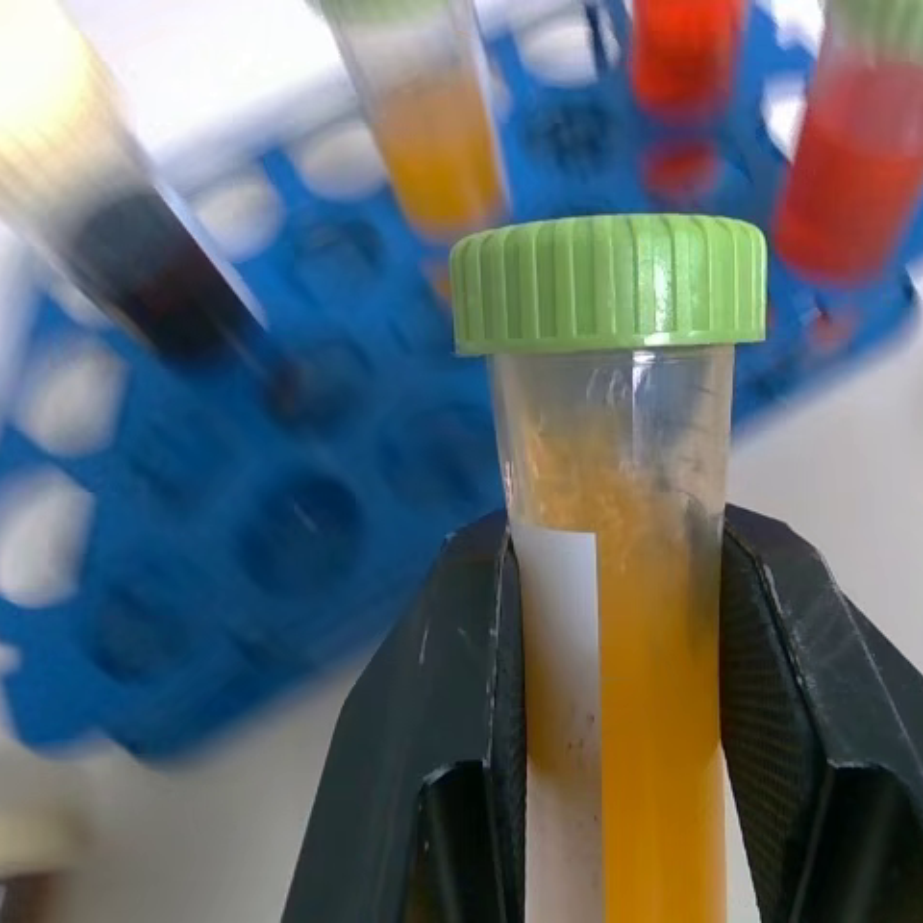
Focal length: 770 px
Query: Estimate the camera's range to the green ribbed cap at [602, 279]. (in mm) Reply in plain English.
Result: From where the picture was taken, the green ribbed cap at [602, 279] is about 72 mm away.
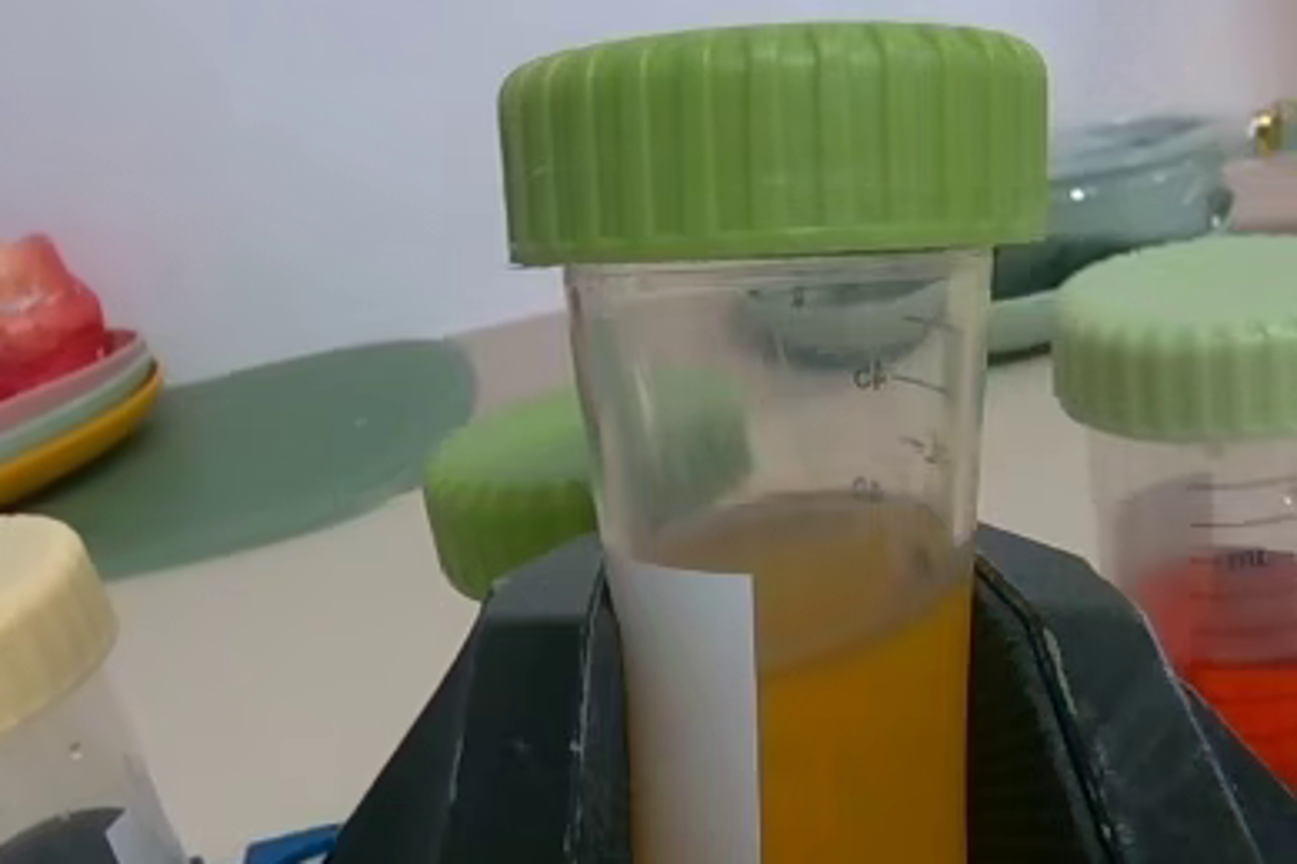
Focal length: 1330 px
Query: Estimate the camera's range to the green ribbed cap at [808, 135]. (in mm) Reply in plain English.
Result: From where the picture was taken, the green ribbed cap at [808, 135] is about 70 mm away.
